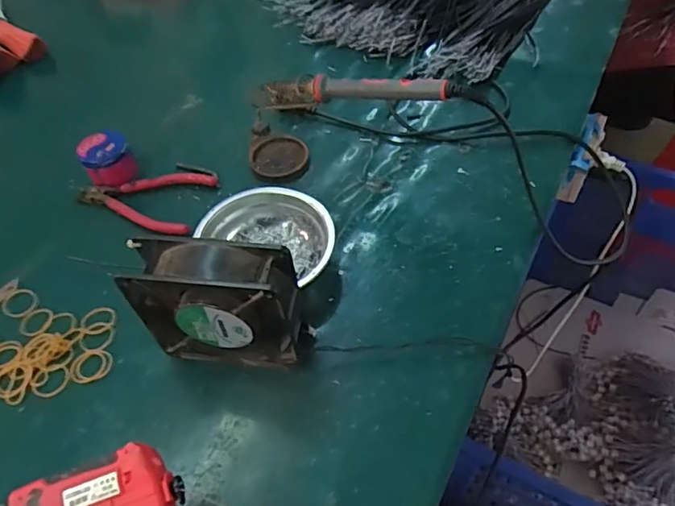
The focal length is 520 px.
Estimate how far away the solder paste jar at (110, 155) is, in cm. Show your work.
Edges: (94, 133), (120, 186)
Physical span across the view: about 6.6 cm
Span in the image = sqrt((120 - 94)^2 + (186 - 133)^2) = 59 px
Distance from the camera = focal length * physical span / span in the image = 520 * 6.6 / 59 = 58.2 cm
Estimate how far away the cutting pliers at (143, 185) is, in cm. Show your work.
Edges: (88, 188), (216, 187)
Physical span across the view: about 14.4 cm
Span in the image = sqrt((216 - 88)^2 + (188 - 187)^2) = 128 px
Distance from the camera = focal length * physical span / span in the image = 520 * 14.4 / 128 = 58.5 cm
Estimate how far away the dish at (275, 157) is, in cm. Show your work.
Edges: (248, 157), (309, 157)
Physical span across the view: about 7.0 cm
Span in the image = 309 - 248 = 61 px
Distance from the camera = focal length * physical span / span in the image = 520 * 7.0 / 61 = 59.7 cm
